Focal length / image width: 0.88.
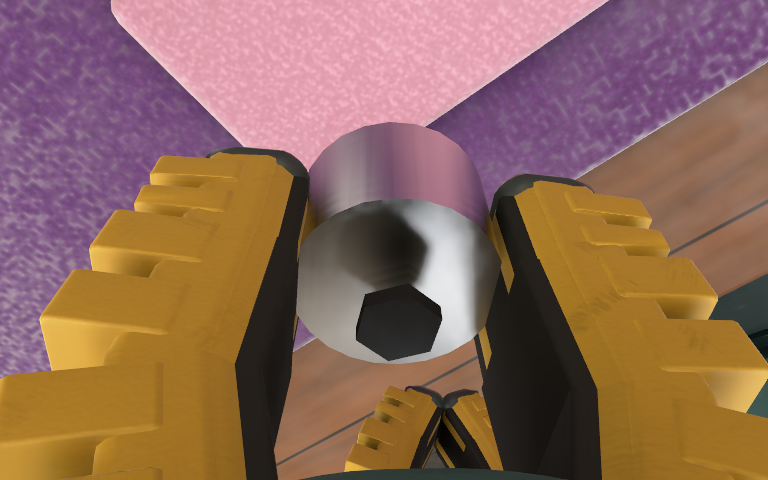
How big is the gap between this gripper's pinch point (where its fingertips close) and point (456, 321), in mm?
14

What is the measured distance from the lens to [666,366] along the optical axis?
81 millimetres

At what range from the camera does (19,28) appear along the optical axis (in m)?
0.255

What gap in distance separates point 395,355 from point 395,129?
0.133ft

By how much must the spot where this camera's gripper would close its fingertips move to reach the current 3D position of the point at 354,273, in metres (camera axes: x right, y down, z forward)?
(-0.007, 0.000, -0.006)

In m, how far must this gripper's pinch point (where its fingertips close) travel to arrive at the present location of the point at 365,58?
0.146

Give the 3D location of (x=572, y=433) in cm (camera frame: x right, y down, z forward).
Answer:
(2.1, 2.1, 7.5)

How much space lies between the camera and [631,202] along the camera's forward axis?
114mm

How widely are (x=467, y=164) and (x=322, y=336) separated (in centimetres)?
4.1

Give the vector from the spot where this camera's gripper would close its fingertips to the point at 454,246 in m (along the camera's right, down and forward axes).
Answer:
(0.009, -0.005, -0.009)

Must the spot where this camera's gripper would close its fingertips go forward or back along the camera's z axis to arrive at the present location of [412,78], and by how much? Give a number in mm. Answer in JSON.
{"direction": "forward", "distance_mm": 132}

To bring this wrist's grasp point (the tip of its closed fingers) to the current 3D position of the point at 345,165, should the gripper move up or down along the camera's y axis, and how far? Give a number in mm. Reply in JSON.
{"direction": "up", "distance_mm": 18}

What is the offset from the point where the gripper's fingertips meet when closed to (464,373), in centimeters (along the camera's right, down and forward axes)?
(4.5, 7.2, 27.9)

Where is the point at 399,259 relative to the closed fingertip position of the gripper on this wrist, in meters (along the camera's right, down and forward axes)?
(0.001, -0.003, -0.008)

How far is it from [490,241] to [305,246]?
0.097ft

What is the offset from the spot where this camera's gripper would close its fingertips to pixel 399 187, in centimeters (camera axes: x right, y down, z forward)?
(0.0, -1.4, -1.2)

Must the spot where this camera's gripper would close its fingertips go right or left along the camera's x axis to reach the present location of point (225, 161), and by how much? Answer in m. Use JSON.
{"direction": "left", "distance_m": 0.027}

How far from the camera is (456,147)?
0.413ft

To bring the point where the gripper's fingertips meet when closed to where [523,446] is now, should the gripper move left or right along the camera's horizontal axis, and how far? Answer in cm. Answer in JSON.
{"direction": "right", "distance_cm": 1.8}

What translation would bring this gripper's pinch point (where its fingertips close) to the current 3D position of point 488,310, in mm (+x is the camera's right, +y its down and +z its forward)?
(16, 6, -1)
